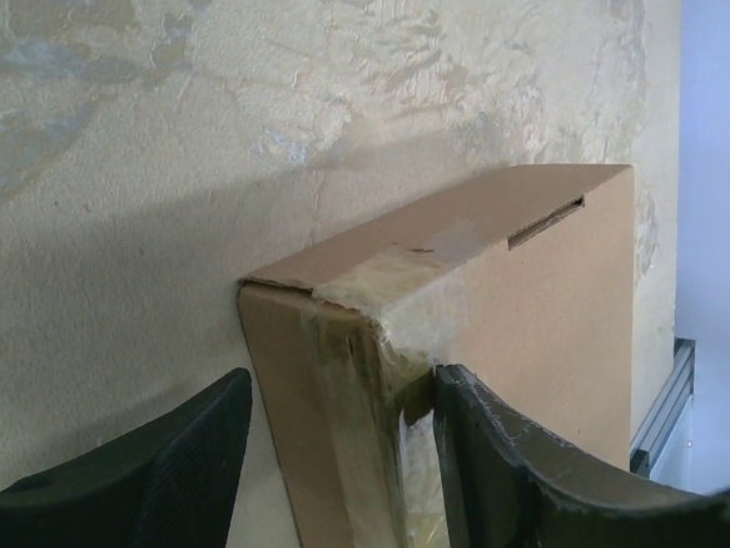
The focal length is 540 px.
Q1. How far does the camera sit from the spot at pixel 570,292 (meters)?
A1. 0.205m

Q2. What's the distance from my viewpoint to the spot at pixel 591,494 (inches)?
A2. 2.5in

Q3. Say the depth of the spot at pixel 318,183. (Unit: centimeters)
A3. 19.0cm

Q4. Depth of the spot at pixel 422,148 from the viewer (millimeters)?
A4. 231mm

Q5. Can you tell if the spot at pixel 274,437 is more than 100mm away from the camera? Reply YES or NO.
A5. YES

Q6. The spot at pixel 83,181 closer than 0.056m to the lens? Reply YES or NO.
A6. NO

